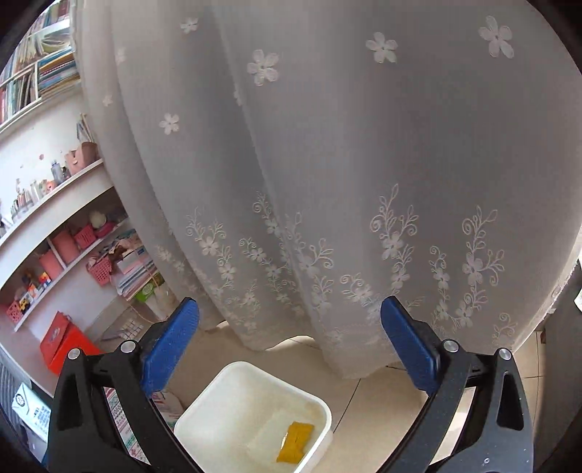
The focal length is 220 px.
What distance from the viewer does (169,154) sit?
334 millimetres

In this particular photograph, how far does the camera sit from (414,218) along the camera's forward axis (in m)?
0.261

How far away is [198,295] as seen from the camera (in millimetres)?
676

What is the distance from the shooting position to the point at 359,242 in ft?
0.859

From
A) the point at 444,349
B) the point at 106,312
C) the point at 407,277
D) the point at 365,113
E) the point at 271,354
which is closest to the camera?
the point at 444,349

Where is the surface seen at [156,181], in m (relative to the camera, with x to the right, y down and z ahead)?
(-0.259, -0.107, 0.368)

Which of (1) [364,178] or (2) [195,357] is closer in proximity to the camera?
(1) [364,178]

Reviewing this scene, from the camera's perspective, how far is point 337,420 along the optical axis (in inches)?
16.57

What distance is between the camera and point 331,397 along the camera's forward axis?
477 millimetres

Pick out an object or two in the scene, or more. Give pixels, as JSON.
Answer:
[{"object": "yellow scrap", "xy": [295, 440]}, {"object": "flowered lace curtain", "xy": [327, 163]}]

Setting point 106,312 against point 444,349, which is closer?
point 444,349

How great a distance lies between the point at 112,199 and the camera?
2.707ft

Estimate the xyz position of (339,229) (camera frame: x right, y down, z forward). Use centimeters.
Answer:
(5.4, -0.9, 25.2)

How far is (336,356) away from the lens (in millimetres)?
408

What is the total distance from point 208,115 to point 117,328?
3.984 ft

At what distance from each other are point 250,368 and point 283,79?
1.396ft

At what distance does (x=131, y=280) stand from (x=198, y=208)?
0.630m

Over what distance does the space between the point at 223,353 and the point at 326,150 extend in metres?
0.734
